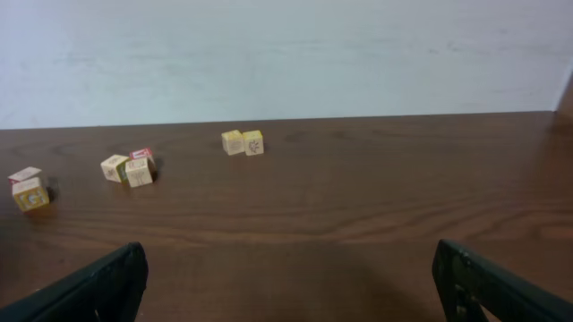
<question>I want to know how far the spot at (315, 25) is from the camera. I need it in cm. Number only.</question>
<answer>50.1</answer>
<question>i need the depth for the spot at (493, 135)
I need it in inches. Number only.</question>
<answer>19.3</answer>
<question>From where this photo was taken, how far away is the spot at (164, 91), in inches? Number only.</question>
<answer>22.2</answer>
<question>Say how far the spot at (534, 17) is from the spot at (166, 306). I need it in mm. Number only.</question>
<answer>691</answer>
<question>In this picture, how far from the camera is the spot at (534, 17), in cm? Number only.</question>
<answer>49.0</answer>
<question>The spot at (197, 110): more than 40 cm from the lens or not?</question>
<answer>yes</answer>
